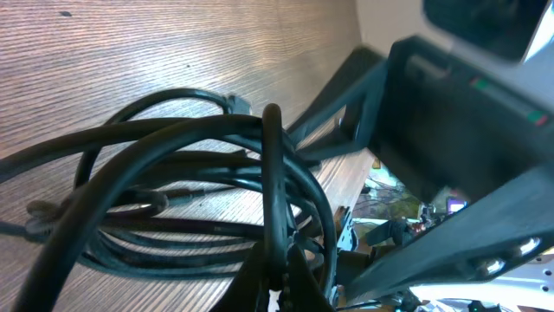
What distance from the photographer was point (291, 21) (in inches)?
17.82

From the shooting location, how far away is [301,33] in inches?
19.09

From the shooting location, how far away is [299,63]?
0.473m

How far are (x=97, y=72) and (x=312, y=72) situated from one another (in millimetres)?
379

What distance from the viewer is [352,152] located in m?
0.177

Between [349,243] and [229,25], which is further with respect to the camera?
[349,243]

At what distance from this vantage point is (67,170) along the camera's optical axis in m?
0.186

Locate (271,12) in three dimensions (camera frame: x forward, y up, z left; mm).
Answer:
(403, 208, 9)

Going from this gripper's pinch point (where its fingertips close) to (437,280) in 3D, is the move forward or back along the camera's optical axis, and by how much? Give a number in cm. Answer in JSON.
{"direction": "forward", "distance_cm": 2.0}

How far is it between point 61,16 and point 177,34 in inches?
3.77

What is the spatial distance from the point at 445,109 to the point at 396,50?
1.65 inches

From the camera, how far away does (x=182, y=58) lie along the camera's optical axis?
0.269m

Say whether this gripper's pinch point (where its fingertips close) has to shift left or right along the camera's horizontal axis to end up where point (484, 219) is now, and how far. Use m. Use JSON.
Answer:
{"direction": "right", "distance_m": 0.065}

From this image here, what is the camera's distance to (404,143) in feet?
0.501

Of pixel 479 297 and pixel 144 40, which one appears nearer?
pixel 144 40

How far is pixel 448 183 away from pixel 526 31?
0.070 metres

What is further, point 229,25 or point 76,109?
point 229,25

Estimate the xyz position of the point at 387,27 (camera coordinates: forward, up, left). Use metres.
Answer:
(0.756, 0.352, -0.298)

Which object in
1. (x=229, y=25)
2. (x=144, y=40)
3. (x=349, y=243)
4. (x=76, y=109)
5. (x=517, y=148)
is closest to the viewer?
(x=517, y=148)

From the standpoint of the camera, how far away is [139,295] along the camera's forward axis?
0.744 ft

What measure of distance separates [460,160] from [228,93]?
0.252 metres

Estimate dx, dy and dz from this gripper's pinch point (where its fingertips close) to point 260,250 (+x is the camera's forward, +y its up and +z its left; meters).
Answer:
(-0.012, 0.006, 0.004)

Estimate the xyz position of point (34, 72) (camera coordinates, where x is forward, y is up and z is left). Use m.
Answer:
(0.173, 0.053, 0.151)

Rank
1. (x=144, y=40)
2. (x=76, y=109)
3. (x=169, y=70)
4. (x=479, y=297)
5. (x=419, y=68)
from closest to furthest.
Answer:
1. (x=419, y=68)
2. (x=76, y=109)
3. (x=144, y=40)
4. (x=169, y=70)
5. (x=479, y=297)

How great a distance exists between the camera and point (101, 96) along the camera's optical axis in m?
0.206

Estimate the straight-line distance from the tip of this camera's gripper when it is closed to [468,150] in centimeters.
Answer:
9.5

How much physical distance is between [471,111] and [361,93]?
4.9 cm
